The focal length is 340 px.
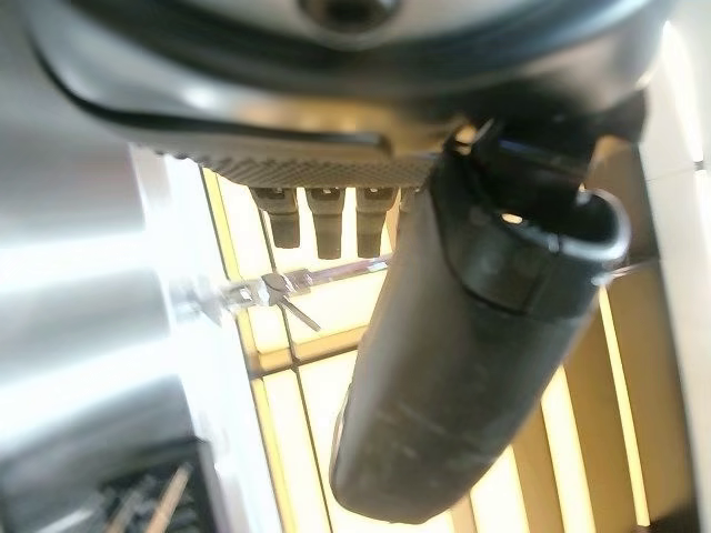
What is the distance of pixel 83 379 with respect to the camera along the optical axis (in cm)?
32.8

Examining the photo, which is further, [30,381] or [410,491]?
[30,381]

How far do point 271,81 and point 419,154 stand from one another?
0.092 ft

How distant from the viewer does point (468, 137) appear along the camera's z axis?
0.176ft

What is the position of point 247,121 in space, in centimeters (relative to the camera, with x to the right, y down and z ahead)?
(-1.9, -2.5, 5.2)

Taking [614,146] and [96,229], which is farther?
[96,229]

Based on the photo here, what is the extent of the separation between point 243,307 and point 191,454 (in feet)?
0.49

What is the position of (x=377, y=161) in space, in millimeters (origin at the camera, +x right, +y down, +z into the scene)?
(1, -22, 64)

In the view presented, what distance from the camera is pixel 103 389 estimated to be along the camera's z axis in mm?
330

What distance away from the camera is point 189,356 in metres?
0.34

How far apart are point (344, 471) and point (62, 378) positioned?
384 mm

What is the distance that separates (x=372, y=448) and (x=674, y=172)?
3.636 ft

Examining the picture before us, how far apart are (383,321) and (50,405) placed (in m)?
0.42

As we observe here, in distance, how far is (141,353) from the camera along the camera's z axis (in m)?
0.34

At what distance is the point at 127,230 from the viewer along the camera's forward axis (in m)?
0.33

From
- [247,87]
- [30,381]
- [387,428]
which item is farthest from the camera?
[30,381]

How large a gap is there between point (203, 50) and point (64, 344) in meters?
0.41

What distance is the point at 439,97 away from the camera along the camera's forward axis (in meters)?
0.05

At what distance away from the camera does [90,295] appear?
0.33m

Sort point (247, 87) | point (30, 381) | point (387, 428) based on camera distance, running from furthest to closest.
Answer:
point (30, 381) → point (387, 428) → point (247, 87)

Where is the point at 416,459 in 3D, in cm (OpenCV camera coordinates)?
(0.9, 3.6, 6.8)

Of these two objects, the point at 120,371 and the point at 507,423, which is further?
the point at 120,371

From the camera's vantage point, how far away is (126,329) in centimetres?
33.6
